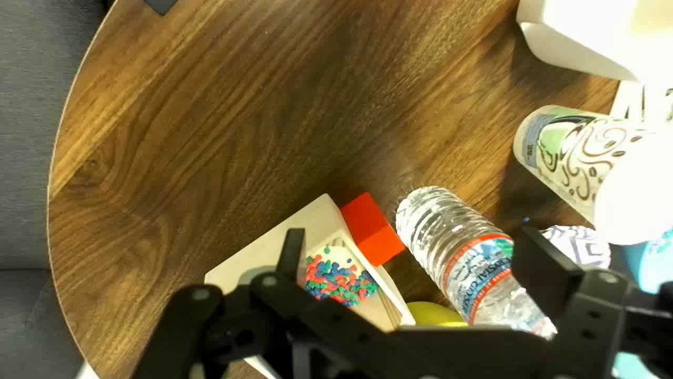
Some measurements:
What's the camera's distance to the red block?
30.1 centimeters

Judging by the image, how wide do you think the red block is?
3.0 centimeters

